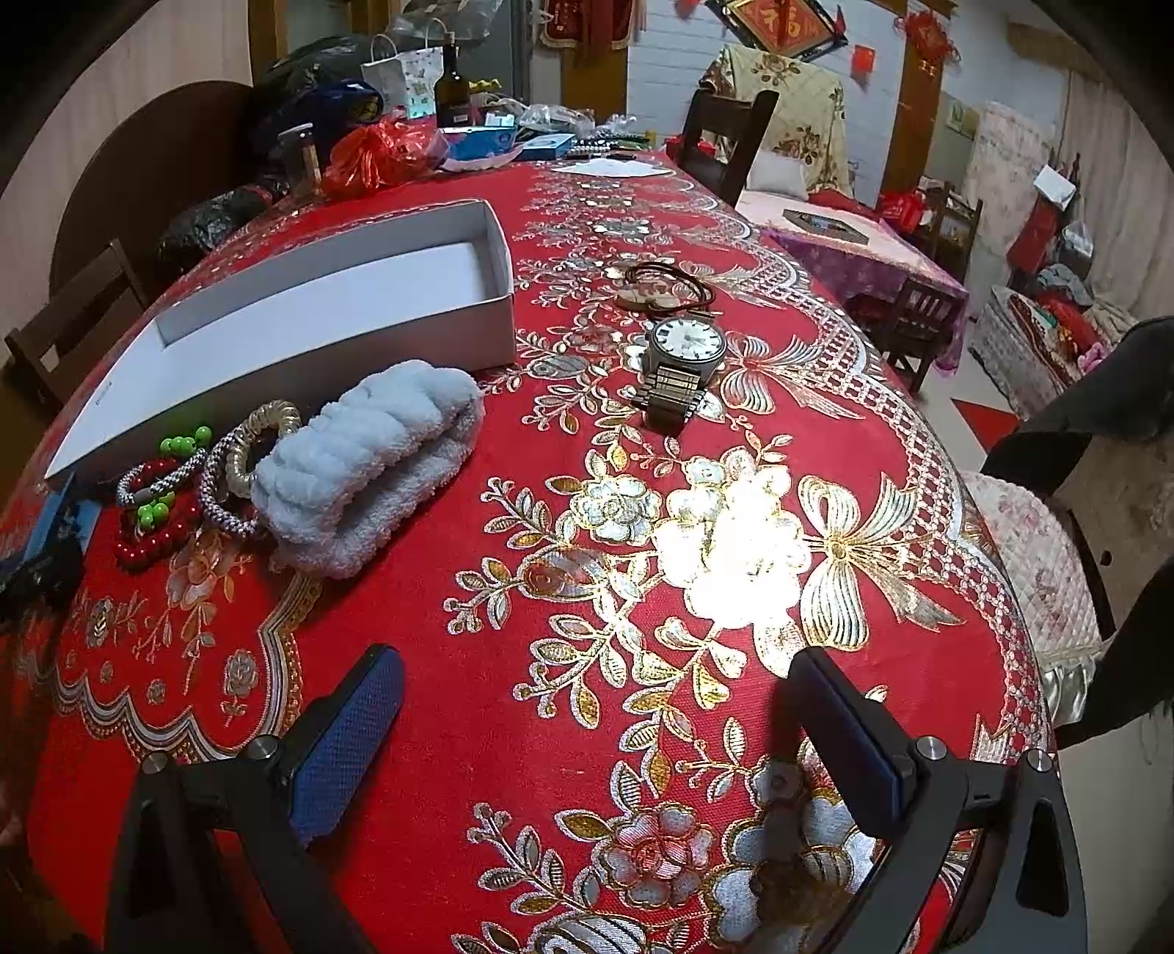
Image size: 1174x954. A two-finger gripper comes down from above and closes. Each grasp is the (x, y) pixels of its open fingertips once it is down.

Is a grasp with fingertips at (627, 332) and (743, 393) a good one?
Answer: Yes

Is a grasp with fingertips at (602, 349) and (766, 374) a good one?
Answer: Yes

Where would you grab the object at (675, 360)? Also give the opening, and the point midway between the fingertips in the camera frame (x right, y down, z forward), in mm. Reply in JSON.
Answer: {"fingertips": [[607, 350], [760, 380]], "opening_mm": 71, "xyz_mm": [42, -71, 191]}

